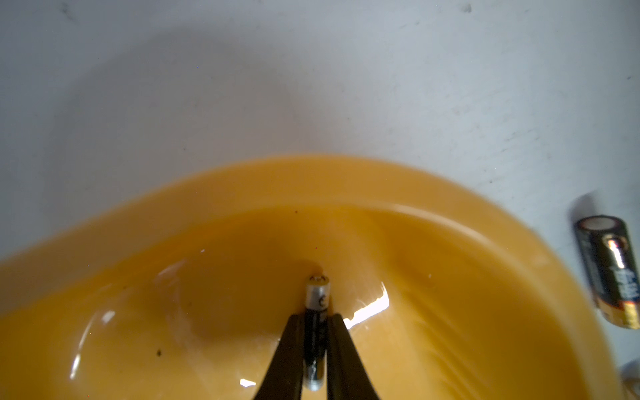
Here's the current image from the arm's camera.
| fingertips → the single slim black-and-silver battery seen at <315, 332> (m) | 0.007 |
